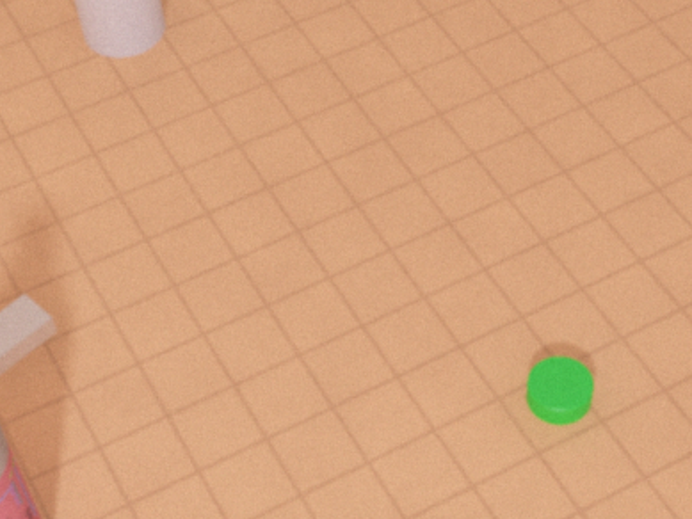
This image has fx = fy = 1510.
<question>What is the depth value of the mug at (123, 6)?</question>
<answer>about 1325 millimetres</answer>
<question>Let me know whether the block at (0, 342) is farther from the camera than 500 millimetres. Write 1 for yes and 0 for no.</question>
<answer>1</answer>
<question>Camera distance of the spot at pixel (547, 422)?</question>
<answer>about 1100 millimetres</answer>
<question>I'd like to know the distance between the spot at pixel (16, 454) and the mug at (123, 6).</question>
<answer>about 425 millimetres</answer>
